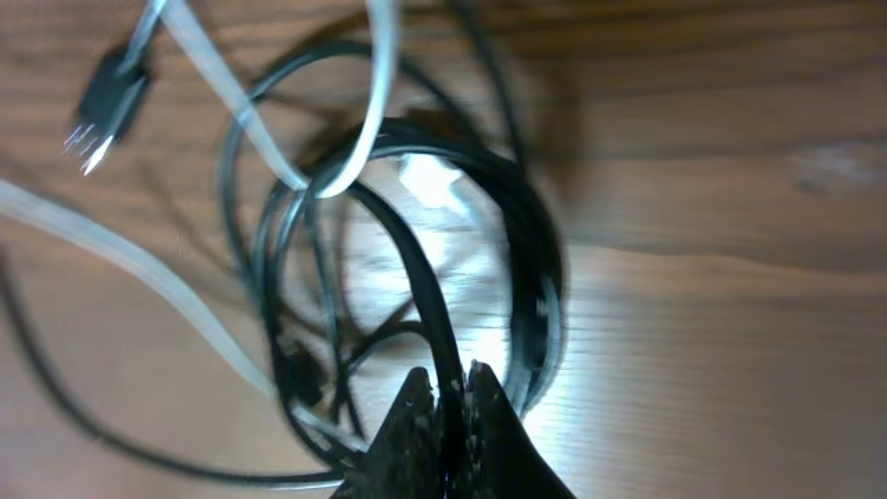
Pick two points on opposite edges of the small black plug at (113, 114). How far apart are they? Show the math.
Real size ≈ 1.9 cm
Opposite edges: (82, 100), (131, 122)
Apparent size = sqrt((131 - 82)^2 + (122 - 100)^2) = 54 px
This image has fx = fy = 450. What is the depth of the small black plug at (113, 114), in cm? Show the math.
Distance = focal length * real size / apparent size = 450 * 1.9 / 54 = 15.8 cm
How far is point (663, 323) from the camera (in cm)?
14.8
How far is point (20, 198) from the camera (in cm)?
18.4
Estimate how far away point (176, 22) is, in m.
0.137
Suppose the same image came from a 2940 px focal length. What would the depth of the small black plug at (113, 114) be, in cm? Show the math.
Distance = focal length * real size / apparent size = 2940 * 1.9 / 54 = 103.4 cm
